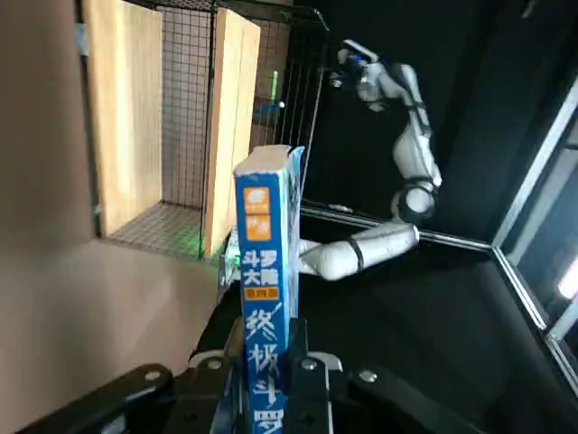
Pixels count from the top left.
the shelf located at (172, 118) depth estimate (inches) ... 22.4
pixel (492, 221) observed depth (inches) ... 70.3
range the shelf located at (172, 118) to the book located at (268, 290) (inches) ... 20.7
